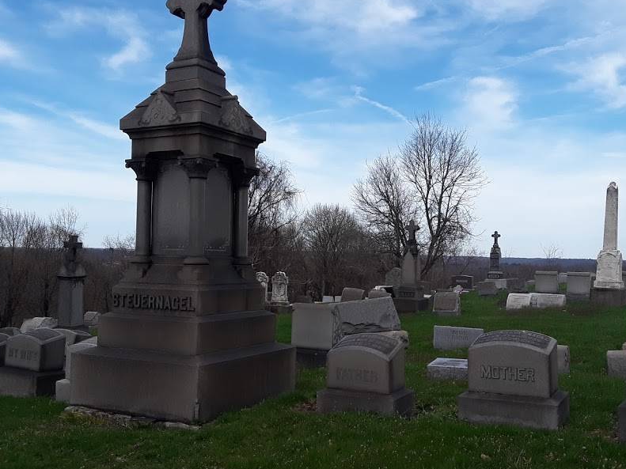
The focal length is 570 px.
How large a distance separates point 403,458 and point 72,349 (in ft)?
16.3

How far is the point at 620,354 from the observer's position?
8577 mm

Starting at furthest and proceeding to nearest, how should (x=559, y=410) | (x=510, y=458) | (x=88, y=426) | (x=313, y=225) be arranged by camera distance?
(x=313, y=225) > (x=88, y=426) > (x=559, y=410) > (x=510, y=458)

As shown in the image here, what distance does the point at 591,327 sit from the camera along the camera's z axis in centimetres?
1327

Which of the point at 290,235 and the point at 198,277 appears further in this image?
the point at 290,235

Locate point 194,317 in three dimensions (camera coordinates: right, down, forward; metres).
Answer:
(-1.42, 1.00, 6.85)

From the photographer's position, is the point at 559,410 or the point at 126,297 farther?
the point at 126,297

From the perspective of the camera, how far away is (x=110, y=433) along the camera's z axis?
20.4 ft

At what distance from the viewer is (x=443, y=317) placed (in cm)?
1826

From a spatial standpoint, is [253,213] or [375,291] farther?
[253,213]

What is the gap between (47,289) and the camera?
36.1 metres

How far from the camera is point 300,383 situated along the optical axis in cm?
844

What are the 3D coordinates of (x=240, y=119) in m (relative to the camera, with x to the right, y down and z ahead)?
(-0.96, -1.55, 7.72)

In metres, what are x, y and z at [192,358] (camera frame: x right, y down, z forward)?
(-1.39, 1.44, 6.59)

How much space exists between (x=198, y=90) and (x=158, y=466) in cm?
450

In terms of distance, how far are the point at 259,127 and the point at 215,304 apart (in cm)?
263

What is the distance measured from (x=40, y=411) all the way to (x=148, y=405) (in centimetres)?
186

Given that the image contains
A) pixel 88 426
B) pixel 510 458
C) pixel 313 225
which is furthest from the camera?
pixel 313 225

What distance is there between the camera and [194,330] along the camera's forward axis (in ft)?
21.9

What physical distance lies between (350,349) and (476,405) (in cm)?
152

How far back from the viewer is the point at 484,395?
5.99m

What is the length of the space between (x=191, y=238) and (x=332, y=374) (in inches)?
96.2

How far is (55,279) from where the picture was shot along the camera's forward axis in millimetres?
36579
